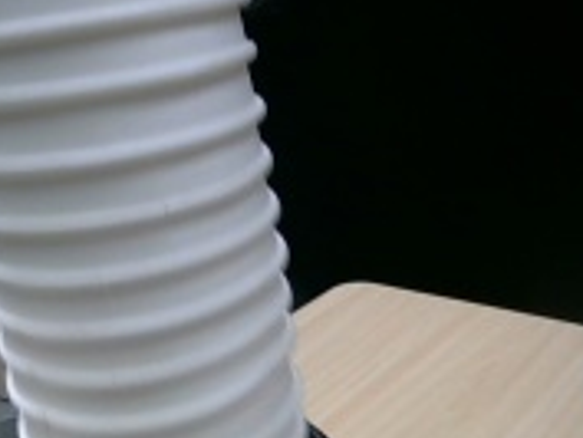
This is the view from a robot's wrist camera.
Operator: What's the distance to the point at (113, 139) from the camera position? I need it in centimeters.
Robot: 15.6cm.
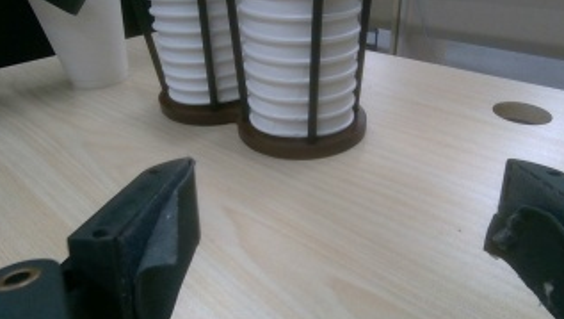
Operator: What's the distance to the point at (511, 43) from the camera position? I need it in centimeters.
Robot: 147.8cm.
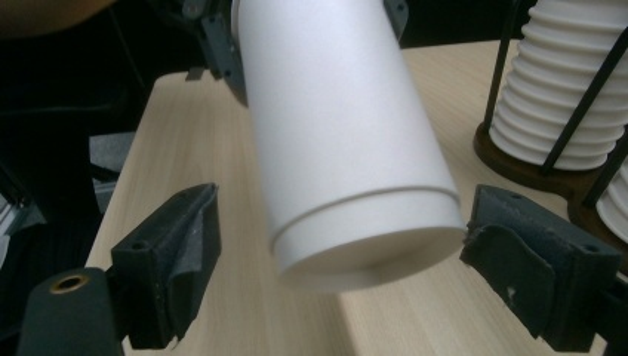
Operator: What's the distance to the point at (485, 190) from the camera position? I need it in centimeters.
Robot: 8.6cm.
